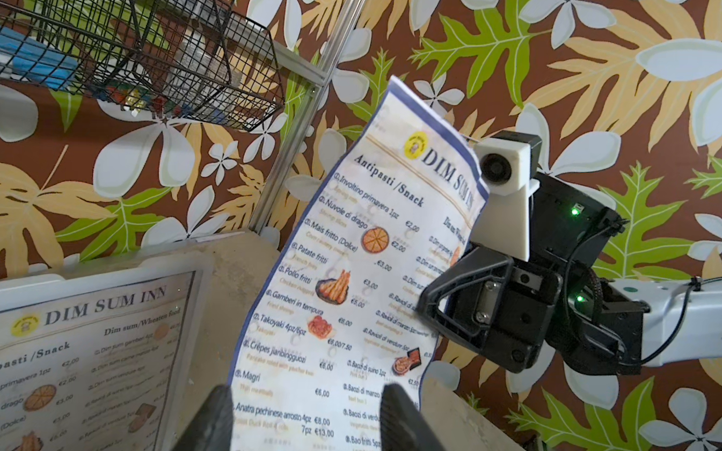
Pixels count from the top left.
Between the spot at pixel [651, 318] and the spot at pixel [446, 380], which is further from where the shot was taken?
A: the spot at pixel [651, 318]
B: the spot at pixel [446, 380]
B
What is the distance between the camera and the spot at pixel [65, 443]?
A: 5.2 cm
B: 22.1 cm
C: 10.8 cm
B
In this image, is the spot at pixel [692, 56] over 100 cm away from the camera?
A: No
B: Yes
A
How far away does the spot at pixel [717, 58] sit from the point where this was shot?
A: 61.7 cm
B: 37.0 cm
A
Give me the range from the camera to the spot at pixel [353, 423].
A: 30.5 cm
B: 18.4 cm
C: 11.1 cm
B
